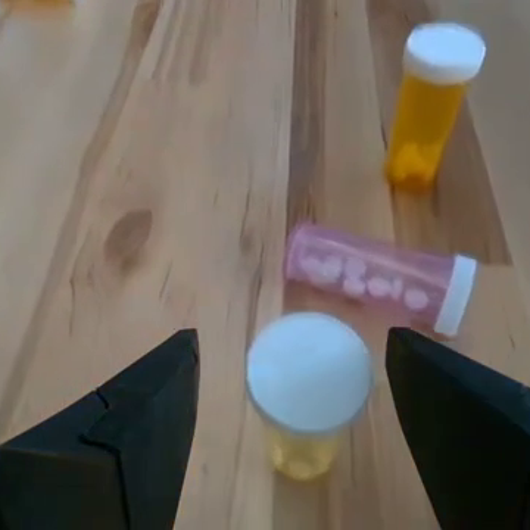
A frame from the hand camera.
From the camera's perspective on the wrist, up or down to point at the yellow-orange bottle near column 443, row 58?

up

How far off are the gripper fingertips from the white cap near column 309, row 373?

10mm

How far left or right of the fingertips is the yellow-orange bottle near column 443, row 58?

right 51mm

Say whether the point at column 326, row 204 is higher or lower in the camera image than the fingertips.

higher

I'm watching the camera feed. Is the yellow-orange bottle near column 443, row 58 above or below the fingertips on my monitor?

above

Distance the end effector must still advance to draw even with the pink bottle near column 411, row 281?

63mm

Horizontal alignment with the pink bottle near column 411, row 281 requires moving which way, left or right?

right

